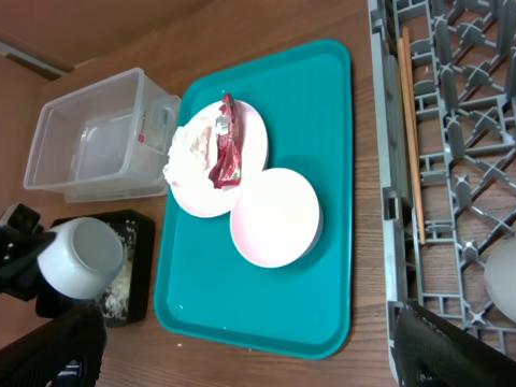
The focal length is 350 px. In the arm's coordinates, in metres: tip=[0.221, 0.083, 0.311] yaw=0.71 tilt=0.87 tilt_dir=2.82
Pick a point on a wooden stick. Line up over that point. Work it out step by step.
Wooden stick: at (407, 95)
Going straight down, the gripper lands at: (411, 304)
Gap right in the image ≈ 0.025 m
Gap up in the image ≈ 0.222 m
Image right, in the arm's axes = (cos(yaw), sin(yaw)) = (cos(0.71), sin(0.71)) = (0.758, 0.652)
Image up, in the arm's axes = (-sin(yaw), cos(yaw)) = (-0.652, 0.758)
Move = gap right × image right + gap up × image up = 0.025 × (0.758, 0.652) + 0.222 × (-0.652, 0.758) = (-0.126, 0.185) m
Target = tip + move = (0.221, 0.083) + (-0.126, 0.185) = (0.095, 0.268) m
Distance to move = √((-0.126)² + 0.185²) = 0.224 m
Already lined up (within 0.02 m)? 0.224 ≥ 0.02, so no
